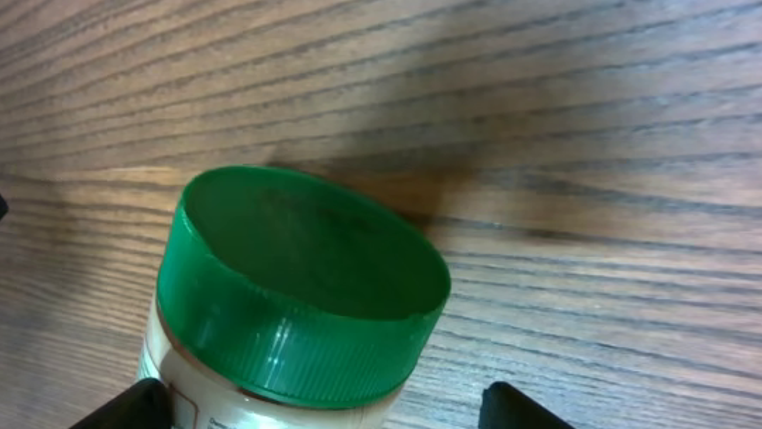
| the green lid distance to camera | 8.5 cm. |
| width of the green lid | 5.7 cm. |
